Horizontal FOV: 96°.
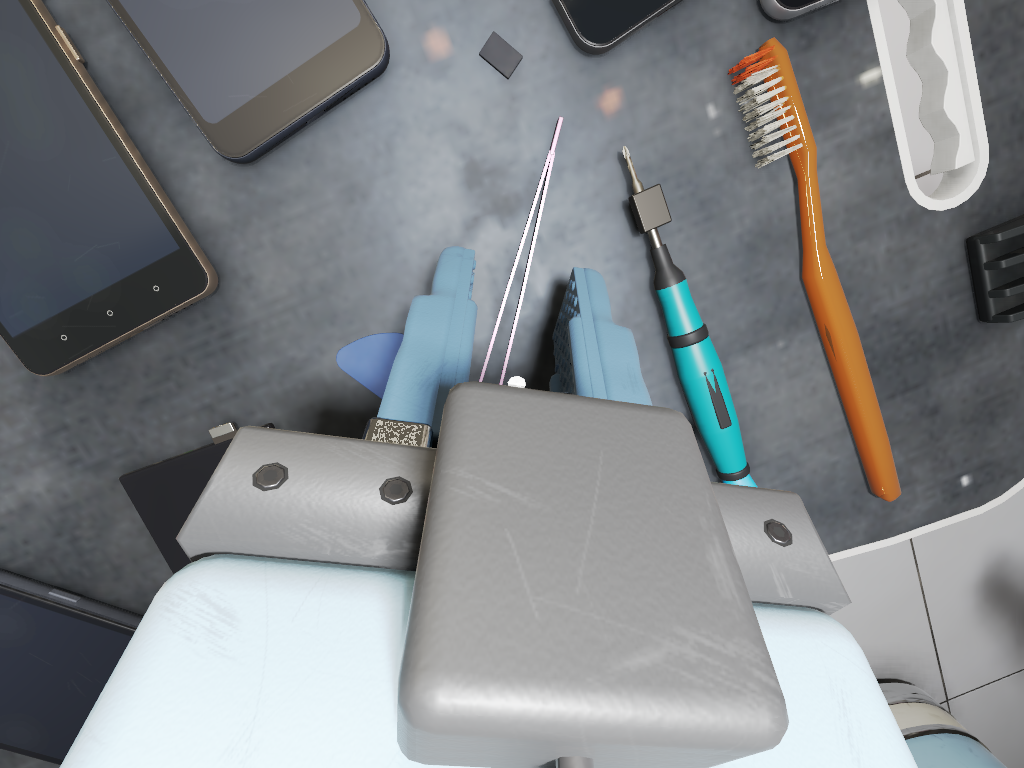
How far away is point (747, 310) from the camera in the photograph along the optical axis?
0.19m

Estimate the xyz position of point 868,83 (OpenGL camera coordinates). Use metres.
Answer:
(0.137, 0.115, -0.178)

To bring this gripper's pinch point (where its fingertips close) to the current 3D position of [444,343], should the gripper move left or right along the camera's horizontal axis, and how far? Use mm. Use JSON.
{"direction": "left", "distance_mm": 17}

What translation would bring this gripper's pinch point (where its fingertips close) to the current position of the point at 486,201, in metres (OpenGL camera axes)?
(-0.011, 0.039, -0.021)

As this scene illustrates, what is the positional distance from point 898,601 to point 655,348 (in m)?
0.56

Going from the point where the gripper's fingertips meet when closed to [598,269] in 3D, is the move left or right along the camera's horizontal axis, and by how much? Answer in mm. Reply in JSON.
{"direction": "right", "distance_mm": 33}

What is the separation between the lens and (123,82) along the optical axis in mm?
159

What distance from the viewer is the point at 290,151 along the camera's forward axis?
16.7 centimetres

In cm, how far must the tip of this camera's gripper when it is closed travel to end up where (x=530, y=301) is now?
3.0

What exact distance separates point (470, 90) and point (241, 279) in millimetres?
110

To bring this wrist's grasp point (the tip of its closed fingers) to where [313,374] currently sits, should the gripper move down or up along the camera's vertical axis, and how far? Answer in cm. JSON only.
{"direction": "down", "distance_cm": 2.6}

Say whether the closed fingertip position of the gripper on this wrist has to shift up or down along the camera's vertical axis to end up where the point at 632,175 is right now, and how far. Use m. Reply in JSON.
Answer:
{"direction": "up", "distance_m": 0.046}

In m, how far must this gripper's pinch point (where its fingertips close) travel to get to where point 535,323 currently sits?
0.03

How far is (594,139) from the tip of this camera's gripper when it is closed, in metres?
0.07

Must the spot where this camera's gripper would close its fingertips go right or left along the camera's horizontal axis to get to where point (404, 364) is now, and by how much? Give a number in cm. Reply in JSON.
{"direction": "left", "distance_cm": 2.5}

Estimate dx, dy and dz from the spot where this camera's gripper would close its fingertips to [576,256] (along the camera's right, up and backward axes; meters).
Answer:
(0.024, 0.020, -0.027)

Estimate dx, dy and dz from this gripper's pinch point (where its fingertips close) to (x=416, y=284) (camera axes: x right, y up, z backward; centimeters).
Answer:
(-3.9, 0.9, -2.5)

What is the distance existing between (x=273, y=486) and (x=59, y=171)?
0.17 meters

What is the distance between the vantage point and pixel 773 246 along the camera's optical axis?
0.616 ft

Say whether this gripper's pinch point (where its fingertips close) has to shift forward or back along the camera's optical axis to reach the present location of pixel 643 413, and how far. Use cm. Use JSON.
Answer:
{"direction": "back", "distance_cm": 9.8}
